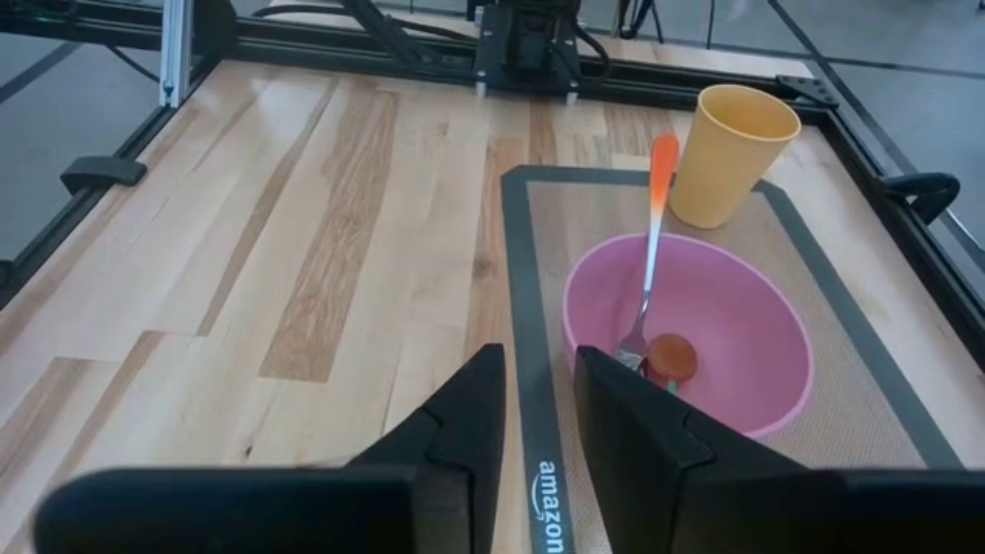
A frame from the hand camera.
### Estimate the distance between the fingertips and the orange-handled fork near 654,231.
25.6 cm

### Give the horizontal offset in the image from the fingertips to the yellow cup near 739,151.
18.1 cm right

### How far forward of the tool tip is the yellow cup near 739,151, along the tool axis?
30.5 cm

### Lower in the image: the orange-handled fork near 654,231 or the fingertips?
the fingertips

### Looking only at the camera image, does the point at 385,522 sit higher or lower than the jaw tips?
lower

